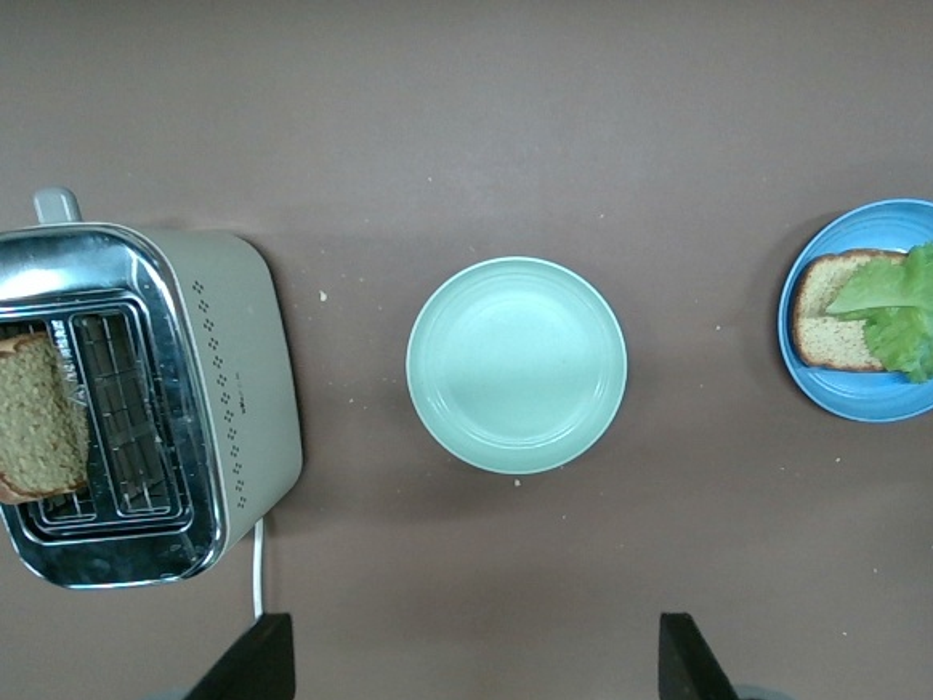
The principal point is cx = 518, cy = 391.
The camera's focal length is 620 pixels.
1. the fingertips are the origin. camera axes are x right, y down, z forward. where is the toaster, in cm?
(-21.9, -10.9, 23.3)
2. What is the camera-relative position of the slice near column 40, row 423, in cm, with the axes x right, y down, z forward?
(-31.4, 2.1, 40.5)
